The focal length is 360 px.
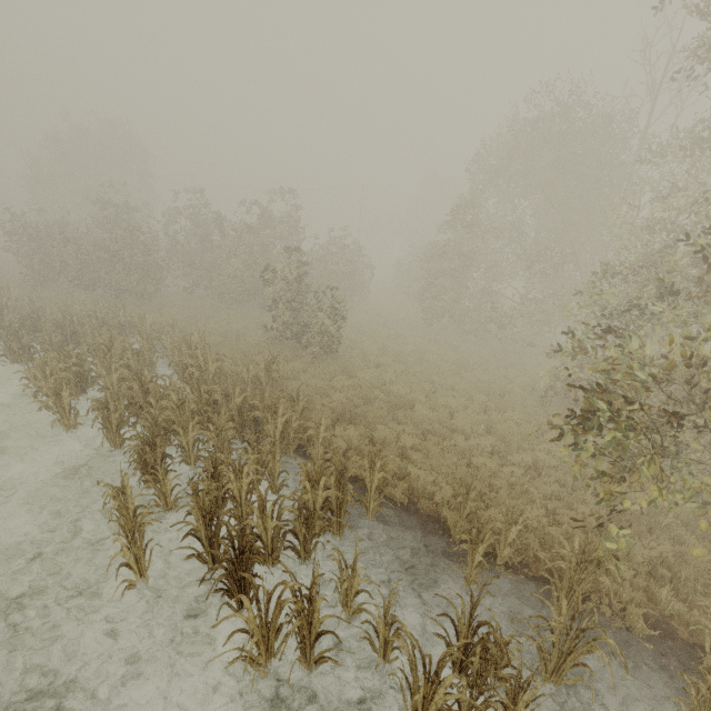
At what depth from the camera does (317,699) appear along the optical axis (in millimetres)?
4547

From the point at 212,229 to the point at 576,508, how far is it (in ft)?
81.2

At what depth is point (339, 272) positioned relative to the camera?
995 inches

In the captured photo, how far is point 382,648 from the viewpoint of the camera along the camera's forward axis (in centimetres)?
470

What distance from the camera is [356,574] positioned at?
493 cm

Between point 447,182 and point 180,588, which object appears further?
point 447,182

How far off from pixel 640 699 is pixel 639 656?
2.01ft

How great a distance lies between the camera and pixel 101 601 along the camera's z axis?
5.54m

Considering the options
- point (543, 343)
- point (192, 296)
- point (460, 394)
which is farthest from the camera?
point (192, 296)

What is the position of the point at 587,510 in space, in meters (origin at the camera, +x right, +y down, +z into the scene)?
(4.74, 3.17, 7.27)

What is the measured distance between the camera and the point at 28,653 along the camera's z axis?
4.84 metres

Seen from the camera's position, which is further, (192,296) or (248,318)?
(192,296)

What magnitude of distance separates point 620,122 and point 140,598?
66.3ft

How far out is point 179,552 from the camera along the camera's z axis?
636 cm

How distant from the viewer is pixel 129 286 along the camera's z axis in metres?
21.1

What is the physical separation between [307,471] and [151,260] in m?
20.4

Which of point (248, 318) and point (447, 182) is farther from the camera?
point (447, 182)

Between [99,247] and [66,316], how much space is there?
8.07 m

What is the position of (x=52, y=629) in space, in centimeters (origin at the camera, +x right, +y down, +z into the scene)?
(-439, 397, 515)

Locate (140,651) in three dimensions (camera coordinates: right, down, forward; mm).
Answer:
(-2988, 4115, 4941)

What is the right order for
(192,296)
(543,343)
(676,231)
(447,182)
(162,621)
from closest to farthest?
(162,621)
(676,231)
(543,343)
(192,296)
(447,182)

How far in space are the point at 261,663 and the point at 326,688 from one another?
0.91 meters
